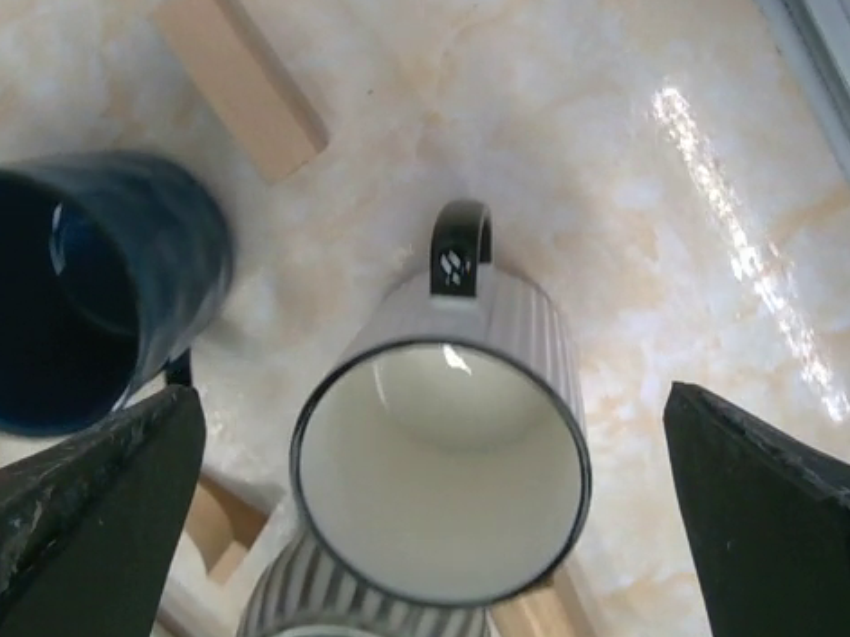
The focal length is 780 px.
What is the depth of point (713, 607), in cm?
12.3
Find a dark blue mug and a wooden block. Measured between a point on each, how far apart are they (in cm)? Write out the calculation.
Dark blue mug: at (56, 266), depth ≈ 31.3 cm
Wooden block: at (226, 56), depth ≈ 28.1 cm
Difference in the image plane ≈ 10.8 cm
Depth difference = 31.3 - 28.1 = 3.2 cm
Distance = √(difference in the image plane² + depth difference²) = √(10.8² + 3.2²) = 11.3 cm
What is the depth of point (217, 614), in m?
0.370
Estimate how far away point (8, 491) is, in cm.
9.0
